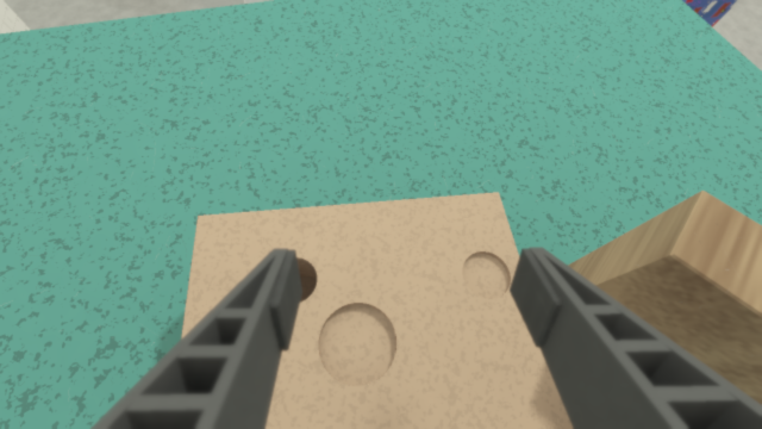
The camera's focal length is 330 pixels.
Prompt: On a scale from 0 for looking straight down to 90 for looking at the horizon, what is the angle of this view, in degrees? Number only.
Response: 27

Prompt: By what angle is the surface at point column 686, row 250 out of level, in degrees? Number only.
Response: 0

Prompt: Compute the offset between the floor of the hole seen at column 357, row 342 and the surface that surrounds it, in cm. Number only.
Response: 0.4

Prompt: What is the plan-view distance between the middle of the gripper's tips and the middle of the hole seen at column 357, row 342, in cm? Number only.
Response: 1.8

